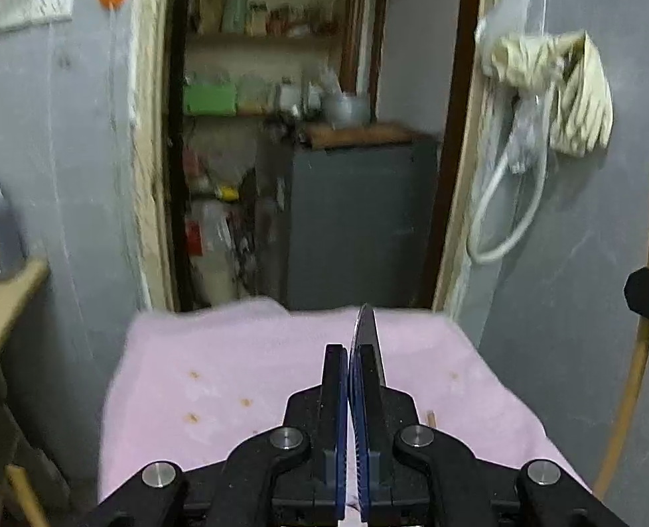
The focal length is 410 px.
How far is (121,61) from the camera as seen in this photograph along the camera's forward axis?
583mm

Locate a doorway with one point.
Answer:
(321, 122)

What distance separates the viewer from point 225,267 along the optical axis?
68.17 inches

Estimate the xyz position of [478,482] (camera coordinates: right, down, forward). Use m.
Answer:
(0.028, 0.041, 0.064)

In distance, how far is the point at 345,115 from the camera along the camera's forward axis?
1363 mm

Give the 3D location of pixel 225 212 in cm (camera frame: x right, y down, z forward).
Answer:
(-43.1, -22.0, 174.0)

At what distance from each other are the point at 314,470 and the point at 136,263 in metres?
0.778

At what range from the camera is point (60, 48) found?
53.0cm

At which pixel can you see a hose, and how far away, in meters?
[547,109], 0.652 meters

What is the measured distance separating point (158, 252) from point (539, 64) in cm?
83.1

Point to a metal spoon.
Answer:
(365, 325)

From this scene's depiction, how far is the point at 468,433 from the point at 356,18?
1865mm

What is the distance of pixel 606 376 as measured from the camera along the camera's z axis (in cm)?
65.6

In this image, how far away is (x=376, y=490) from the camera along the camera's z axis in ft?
0.217

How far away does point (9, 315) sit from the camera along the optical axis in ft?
1.680

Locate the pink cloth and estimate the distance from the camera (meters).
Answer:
[221,388], 0.448 meters

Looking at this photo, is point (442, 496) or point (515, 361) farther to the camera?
point (515, 361)

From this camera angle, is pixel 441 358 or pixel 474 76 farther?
pixel 474 76

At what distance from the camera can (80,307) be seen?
0.748 metres

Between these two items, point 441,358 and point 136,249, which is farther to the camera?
point 136,249

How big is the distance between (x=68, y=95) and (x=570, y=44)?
2.999 ft
